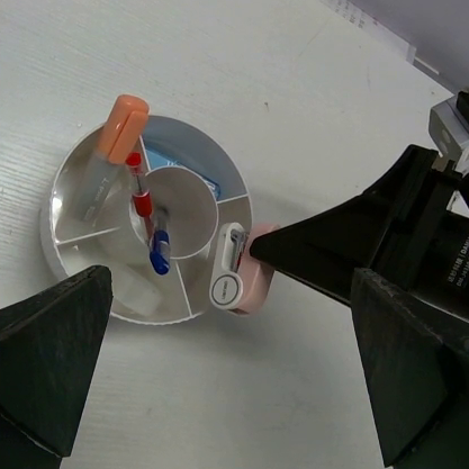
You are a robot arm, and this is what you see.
how far do the fingers have to go forward to get to the blue pen @ (160, 252)
Use inches. Answer: 2.8 inches.
Is the gap between the fingertips and the orange-white stick @ (124, 123) smaller than 10 inches? Answer: Yes.
can u tell if the round white tub @ (62, 196) is left or right of gripper Answer: Left.
Along the gripper's pointing direction, how far is the fingertip plane from the red pen @ (138, 185) (inches)? Answer: 3.9 inches.
What's the approach-axis offset to the tan clip @ (251, 282) from the fingertips (inches)? Answer: 2.8 inches.
What's the horizontal offset of the tan clip @ (251, 282) from the tool tip in this view (inches)? Answer: Right 0.4 inches.
